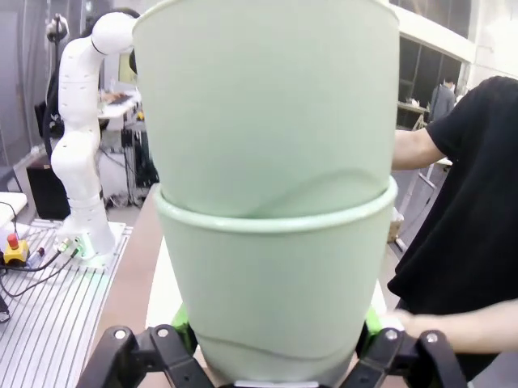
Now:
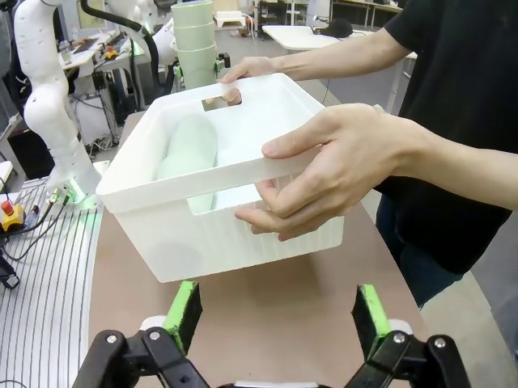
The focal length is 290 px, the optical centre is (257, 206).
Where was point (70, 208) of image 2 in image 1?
[76, 262]
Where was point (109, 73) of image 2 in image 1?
[138, 133]
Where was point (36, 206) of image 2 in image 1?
[42, 248]
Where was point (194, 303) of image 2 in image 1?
on the gripper
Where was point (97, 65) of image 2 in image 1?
[128, 123]
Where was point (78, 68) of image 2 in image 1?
[108, 120]
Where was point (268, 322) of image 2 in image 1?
out of view
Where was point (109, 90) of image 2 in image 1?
[135, 150]
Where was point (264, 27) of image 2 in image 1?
hidden
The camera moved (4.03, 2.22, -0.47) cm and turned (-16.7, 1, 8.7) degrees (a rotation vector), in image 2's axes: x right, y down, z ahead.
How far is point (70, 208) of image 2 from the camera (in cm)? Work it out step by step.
Same point in image 1: (76, 262)
Lens distortion: too large to triangulate
Estimated depth: about 81.4 cm
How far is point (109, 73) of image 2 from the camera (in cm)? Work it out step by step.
Same point in image 1: (138, 133)
Lens distortion: too large to triangulate
Estimated depth: about 210.4 cm
